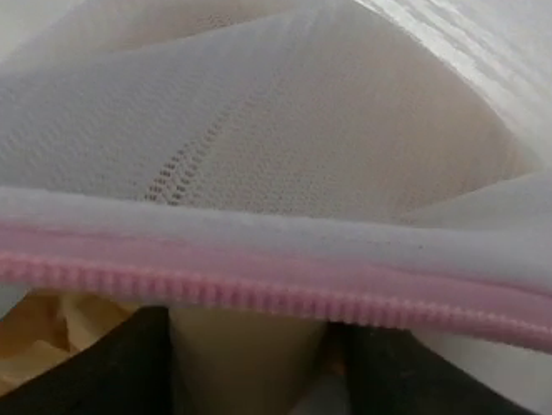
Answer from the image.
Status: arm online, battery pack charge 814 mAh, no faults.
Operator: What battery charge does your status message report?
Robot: 814 mAh
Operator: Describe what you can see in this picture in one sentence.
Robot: A close-up of a white mesh bag with a pink zipper across it, with dark gripper fingers at the bottom and some yellowish-orange material at the lower left.
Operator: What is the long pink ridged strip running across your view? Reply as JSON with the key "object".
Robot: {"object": "zipper"}
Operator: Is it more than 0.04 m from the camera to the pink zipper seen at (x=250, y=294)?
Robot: yes
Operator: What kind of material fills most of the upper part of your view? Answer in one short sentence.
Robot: It is a thin, white, see-through mesh fabric.
